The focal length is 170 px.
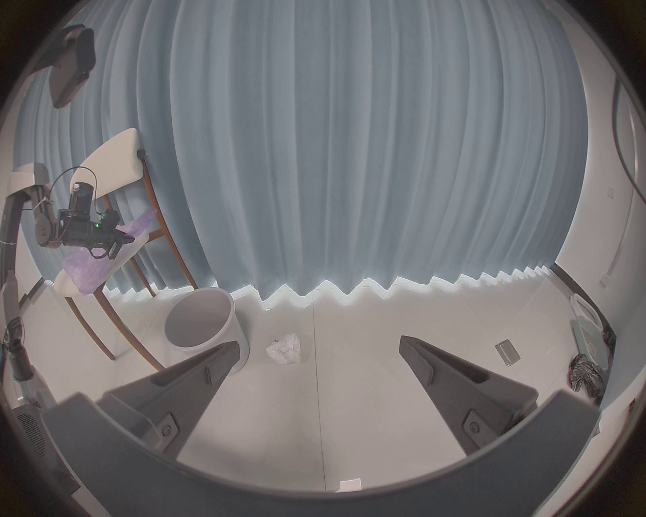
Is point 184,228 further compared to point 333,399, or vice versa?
point 184,228

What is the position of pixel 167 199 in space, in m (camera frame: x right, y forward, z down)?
(-0.585, 0.501, -0.227)

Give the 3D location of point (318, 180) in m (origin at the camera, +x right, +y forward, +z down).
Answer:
(-0.012, 0.533, -0.254)

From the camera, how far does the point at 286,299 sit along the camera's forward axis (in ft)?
2.69

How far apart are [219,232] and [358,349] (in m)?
0.69

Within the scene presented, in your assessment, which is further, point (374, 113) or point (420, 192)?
point (420, 192)

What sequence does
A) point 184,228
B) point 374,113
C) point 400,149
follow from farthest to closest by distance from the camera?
point 184,228, point 400,149, point 374,113

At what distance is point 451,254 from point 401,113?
24.02 inches

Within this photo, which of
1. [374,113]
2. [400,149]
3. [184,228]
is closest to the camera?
[374,113]

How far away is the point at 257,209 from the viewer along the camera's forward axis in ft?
1.86

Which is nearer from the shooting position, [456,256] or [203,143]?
[203,143]

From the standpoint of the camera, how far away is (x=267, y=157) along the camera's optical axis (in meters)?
0.50

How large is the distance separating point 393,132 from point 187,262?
945 mm

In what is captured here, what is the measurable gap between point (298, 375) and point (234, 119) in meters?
0.81

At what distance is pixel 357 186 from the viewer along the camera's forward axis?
50.4cm

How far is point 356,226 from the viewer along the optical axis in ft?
1.95

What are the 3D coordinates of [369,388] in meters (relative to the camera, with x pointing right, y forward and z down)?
(0.153, 0.478, 0.418)

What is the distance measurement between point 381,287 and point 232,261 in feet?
2.40

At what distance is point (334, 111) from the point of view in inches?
16.64

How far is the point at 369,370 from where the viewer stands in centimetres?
53.3

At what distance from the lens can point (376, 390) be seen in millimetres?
471

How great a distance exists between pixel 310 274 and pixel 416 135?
633 mm

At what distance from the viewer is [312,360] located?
0.57 metres
